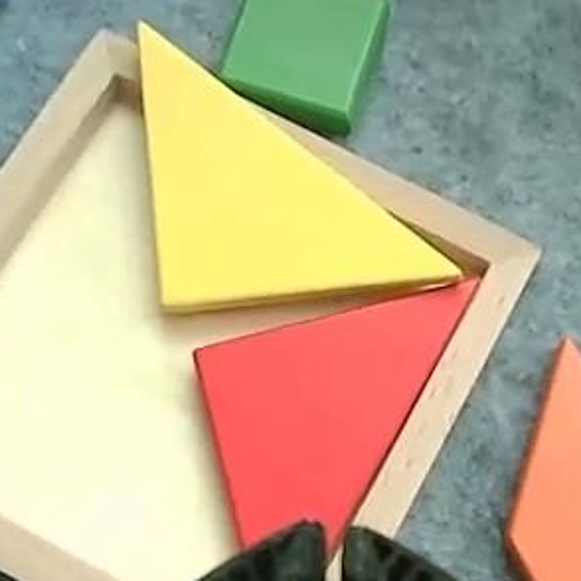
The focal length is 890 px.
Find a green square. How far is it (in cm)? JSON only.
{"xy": [303, 54], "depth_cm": 21.8}
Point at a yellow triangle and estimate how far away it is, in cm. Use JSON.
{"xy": [257, 222], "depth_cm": 20.2}
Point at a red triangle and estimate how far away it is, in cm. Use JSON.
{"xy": [311, 400], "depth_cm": 19.5}
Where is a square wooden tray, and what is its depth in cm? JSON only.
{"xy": [20, 417], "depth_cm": 19.9}
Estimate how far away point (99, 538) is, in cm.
19.3
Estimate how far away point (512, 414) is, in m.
0.207
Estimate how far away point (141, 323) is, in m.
0.206
